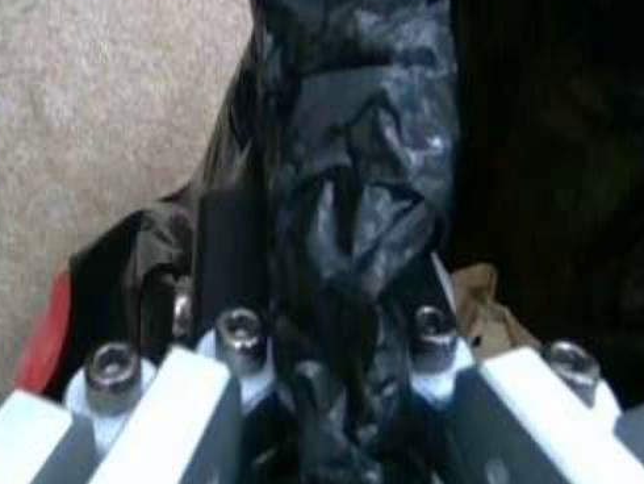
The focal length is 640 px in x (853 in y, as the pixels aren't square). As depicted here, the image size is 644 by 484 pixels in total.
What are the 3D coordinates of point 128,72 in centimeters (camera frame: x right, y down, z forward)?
(-14.8, -9.7, 47.1)

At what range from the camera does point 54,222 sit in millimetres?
404

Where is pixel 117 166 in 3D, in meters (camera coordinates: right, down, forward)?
(-0.146, -0.040, 0.443)

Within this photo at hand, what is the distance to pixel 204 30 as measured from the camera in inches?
20.79

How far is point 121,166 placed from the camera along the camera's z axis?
0.445 m

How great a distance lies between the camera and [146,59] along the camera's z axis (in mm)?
486

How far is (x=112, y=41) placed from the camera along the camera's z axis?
1.554 feet

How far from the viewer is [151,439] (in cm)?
7.9

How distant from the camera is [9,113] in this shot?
1.338ft

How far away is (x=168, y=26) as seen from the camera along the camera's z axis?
507mm

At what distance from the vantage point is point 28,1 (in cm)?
44.1

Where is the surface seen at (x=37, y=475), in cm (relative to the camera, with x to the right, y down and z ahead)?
(-3.4, 2.1, 7.4)
